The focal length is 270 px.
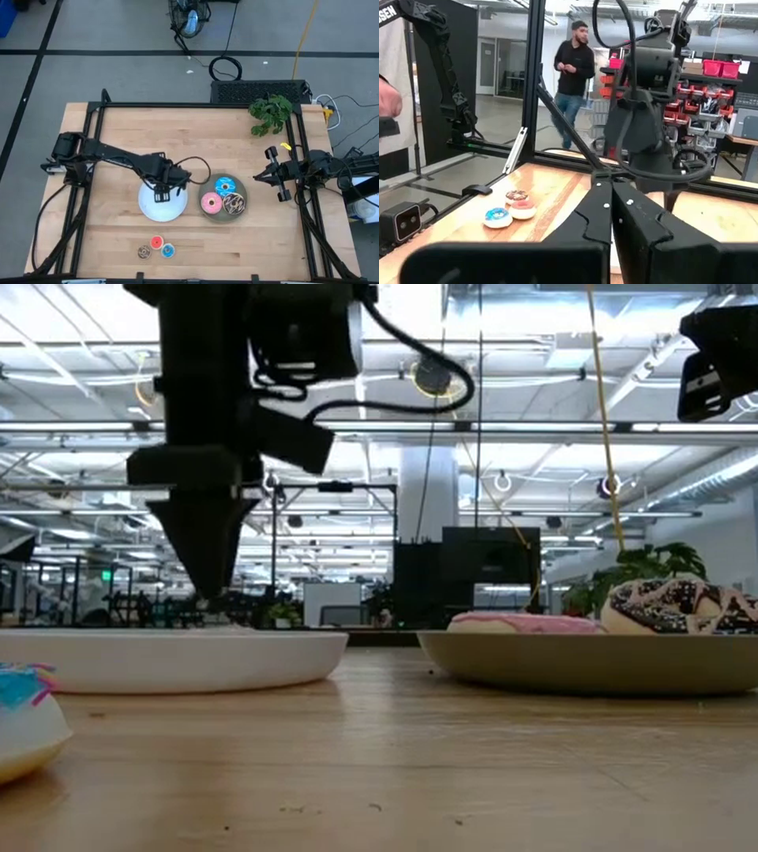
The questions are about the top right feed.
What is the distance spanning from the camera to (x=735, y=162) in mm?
3325

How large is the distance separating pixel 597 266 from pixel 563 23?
5099 mm

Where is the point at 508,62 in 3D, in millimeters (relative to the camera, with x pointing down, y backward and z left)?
(-1390, -4687, 1040)

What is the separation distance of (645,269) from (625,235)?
0.017 metres

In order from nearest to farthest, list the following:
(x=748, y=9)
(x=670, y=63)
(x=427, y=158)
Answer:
(x=670, y=63) → (x=427, y=158) → (x=748, y=9)

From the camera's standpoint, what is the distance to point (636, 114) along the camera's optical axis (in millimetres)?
311

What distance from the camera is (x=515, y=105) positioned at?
188.85 inches

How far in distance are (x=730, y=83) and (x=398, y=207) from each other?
223.9 centimetres

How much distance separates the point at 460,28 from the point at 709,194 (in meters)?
2.932

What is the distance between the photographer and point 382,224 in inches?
15.35

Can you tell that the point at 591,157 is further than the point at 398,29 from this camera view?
No

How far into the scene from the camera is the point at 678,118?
199.9 centimetres

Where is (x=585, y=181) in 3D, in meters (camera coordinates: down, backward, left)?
(0.107, -0.711, -0.048)

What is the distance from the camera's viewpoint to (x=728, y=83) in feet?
6.477

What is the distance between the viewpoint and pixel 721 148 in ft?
7.121

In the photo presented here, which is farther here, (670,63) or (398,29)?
(398,29)

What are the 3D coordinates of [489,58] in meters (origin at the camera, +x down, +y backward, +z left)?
(-1.463, -4.710, 1.384)

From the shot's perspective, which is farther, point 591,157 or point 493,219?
point 591,157

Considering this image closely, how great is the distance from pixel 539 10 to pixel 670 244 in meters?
0.760

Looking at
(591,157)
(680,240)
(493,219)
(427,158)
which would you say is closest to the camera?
(680,240)

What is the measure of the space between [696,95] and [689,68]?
0.814 ft

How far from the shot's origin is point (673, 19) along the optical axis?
0.439 metres

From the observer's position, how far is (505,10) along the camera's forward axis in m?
4.580
